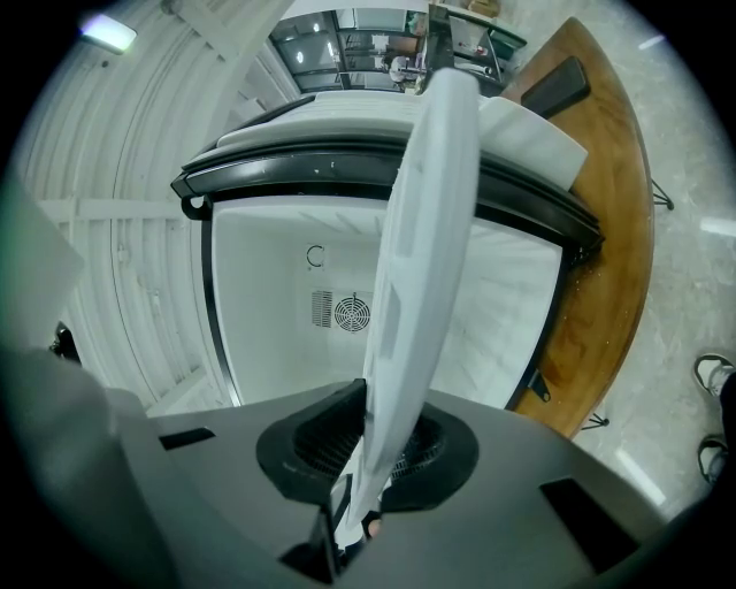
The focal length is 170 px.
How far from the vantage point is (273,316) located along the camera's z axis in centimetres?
30.4

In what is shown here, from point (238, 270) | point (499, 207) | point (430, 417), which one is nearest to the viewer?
point (430, 417)

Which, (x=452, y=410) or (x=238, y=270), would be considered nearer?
(x=452, y=410)

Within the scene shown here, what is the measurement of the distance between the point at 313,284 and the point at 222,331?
0.701 ft

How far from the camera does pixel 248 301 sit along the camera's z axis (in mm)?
231

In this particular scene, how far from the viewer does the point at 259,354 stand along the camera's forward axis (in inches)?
10.40

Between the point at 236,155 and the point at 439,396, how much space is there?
220mm

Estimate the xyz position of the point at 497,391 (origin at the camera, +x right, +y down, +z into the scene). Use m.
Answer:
(0.195, 0.151, 0.210)

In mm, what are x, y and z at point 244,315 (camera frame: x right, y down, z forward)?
(-185, 33, 223)

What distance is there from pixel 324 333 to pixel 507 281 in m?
0.382

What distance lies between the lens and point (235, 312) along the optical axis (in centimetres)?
20.3

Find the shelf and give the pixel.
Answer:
[420, 266]

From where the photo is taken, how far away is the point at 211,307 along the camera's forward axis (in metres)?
0.176

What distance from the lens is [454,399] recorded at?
0.074m

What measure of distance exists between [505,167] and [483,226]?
59 mm

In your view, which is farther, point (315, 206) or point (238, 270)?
point (238, 270)

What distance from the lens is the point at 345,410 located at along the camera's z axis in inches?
3.04

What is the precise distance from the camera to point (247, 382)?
0.230 metres

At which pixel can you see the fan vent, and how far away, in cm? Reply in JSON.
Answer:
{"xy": [352, 310], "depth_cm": 37.9}
